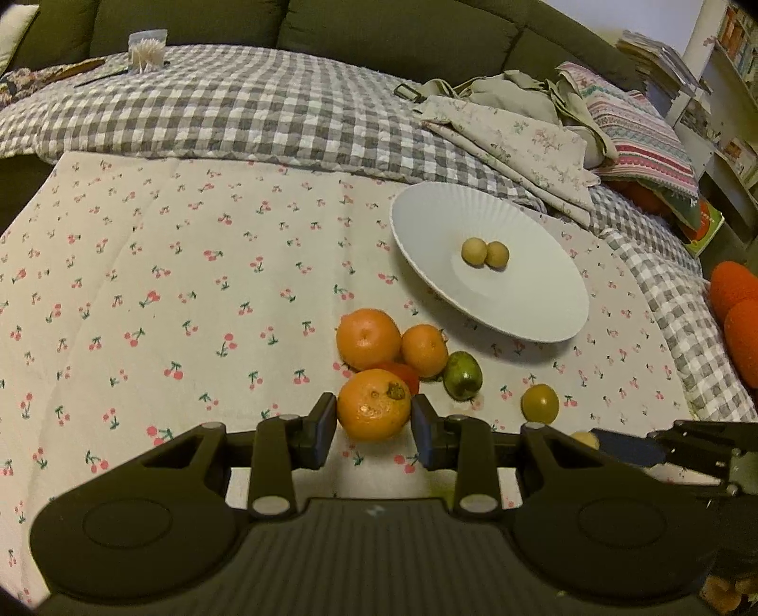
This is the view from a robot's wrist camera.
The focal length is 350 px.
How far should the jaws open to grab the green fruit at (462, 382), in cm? 3 cm
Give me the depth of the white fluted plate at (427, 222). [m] 0.34 m
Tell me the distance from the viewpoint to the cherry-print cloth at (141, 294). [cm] 23 cm
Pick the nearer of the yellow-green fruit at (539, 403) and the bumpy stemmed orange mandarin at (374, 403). the bumpy stemmed orange mandarin
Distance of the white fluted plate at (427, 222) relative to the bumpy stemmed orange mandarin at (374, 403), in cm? 24 cm
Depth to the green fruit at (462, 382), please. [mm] 234 mm
